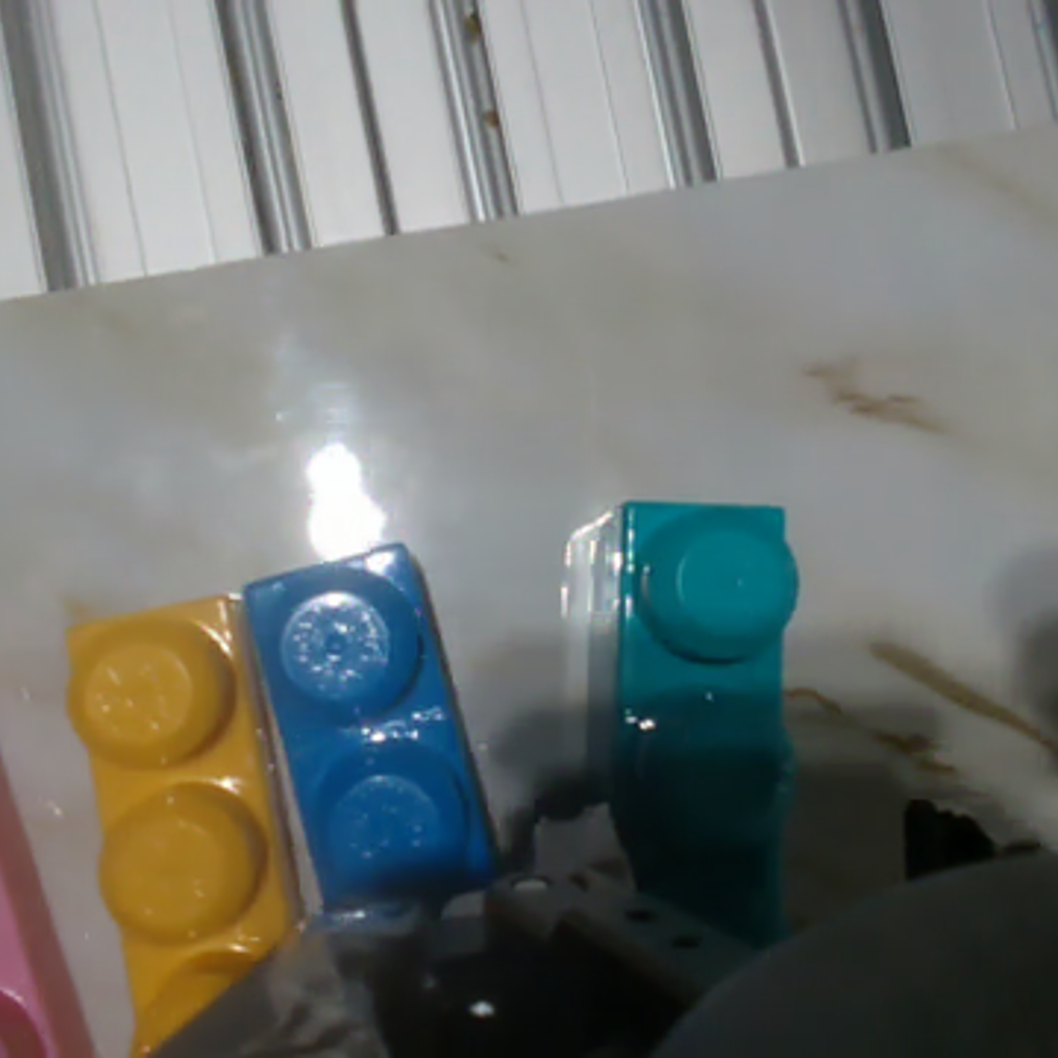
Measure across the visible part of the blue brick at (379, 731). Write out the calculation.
True span ≈ 3.0 cm
Edges: (289, 757), (456, 711)
Span in pixels = sqrt((456 - 289)^2 + (757 - 711)^2) = 173 px
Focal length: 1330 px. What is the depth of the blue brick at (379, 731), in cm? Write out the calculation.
Distance = focal length * true span / span in pixels = 1330 * 3.0 / 173 = 23.1 cm
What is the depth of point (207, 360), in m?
0.281
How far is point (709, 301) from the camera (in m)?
0.291
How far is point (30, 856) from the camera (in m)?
0.267
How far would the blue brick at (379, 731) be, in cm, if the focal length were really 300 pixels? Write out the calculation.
Distance = focal length * true span / span in pixels = 300 * 3.0 / 173 = 5.2 cm
